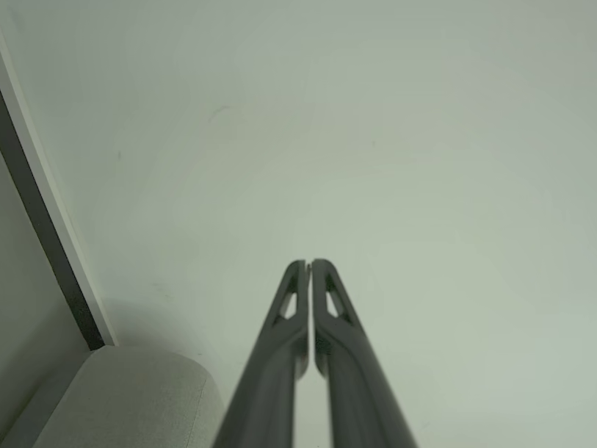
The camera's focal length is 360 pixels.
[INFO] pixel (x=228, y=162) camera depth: 24.0 inches.
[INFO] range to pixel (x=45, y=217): 25.9 inches.
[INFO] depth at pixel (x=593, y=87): 21.0 inches.
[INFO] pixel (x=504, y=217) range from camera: 25.5 inches.
